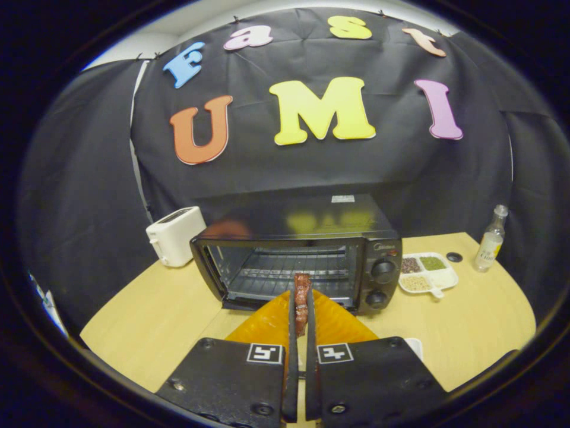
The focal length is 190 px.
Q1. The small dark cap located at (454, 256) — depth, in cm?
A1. approx. 36.6 centimeters

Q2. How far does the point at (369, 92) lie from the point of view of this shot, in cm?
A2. approx. 49.9 centimeters

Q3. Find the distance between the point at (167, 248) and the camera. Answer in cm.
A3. approx. 52.1 centimeters

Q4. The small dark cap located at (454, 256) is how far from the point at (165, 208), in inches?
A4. approx. 47.0 inches

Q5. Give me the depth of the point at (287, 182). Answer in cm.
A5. approx. 66.9 centimeters

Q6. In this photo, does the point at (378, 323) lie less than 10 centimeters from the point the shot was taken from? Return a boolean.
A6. false

